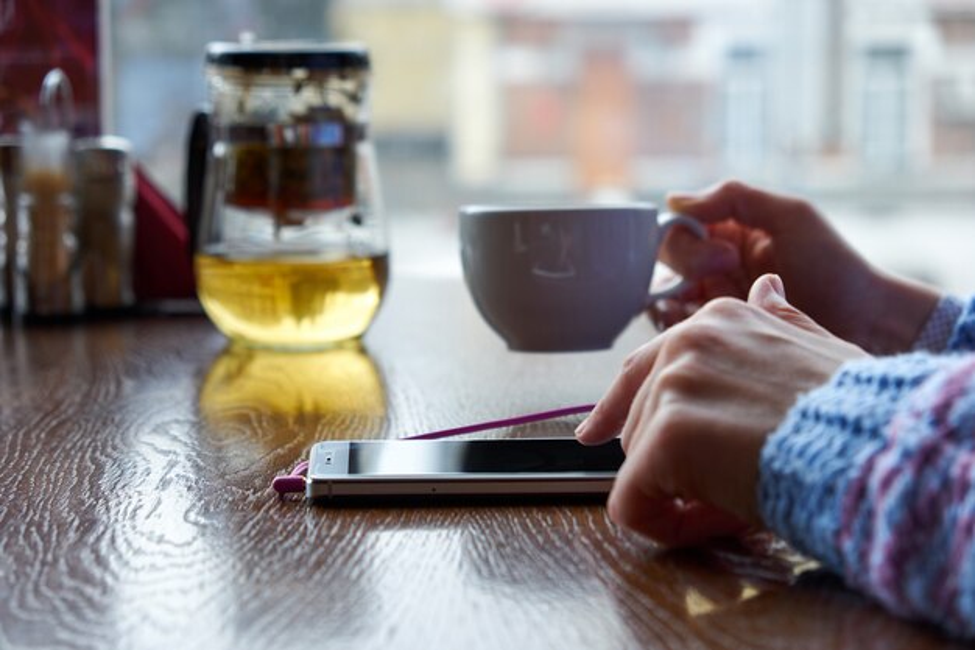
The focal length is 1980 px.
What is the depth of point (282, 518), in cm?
73.3
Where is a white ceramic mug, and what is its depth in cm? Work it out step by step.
Pixel: (563, 272)
Edge pixels: (466, 278), (706, 234)
Apparent span = √((706 − 466)² + (278 − 234)²) = 244 px
Actual span ≈ 11.6 cm
Distance from the camera = focal length × actual span / apparent span = 1980 × 11.6 / 244 = 94.1 cm
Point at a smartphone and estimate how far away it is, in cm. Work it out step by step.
Pixel: (461, 469)
Edge pixels: (309, 469), (620, 463)
Apparent span = √((620 − 309)² + (469 − 463)²) = 311 px
Actual span ≈ 11.9 cm
Distance from the camera = focal length × actual span / apparent span = 1980 × 11.9 / 311 = 75.8 cm
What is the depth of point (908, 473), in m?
0.619
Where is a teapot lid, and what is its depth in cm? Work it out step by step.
Pixel: (288, 55)
Edge pixels: (206, 55), (368, 56)
Apparent span = √((368 − 206)² + (56 − 55)²) = 162 px
Actual span ≈ 8.5 cm
Distance from the camera = focal length × actual span / apparent span = 1980 × 8.5 / 162 = 103.9 cm
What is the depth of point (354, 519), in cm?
72.9
